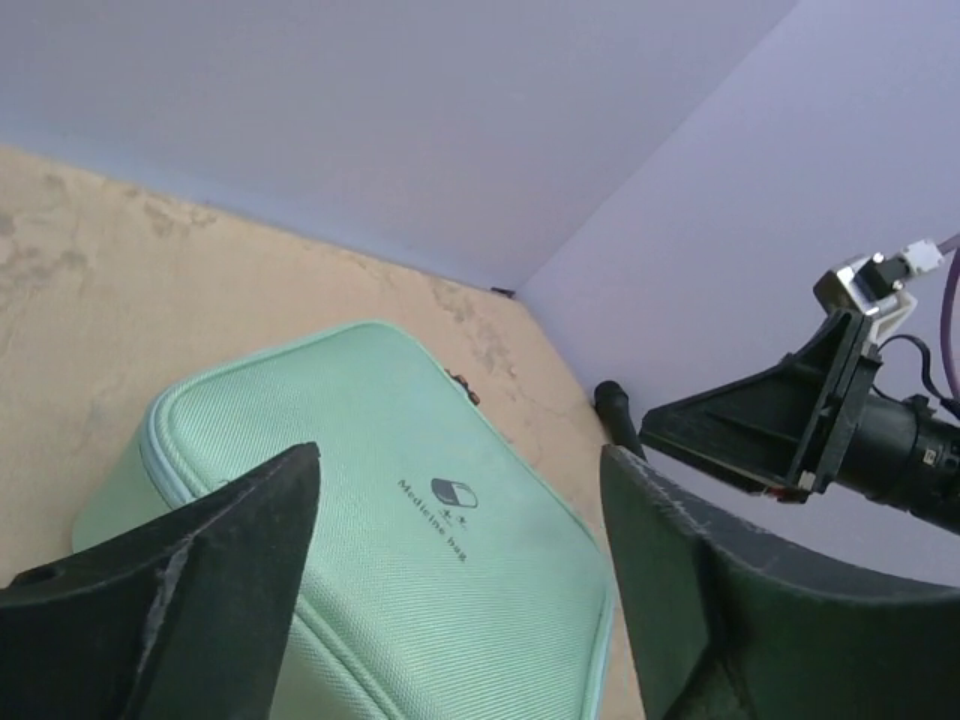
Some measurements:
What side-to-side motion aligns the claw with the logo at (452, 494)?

Left by 0.5 inches

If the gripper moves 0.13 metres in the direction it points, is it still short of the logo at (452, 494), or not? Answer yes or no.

No

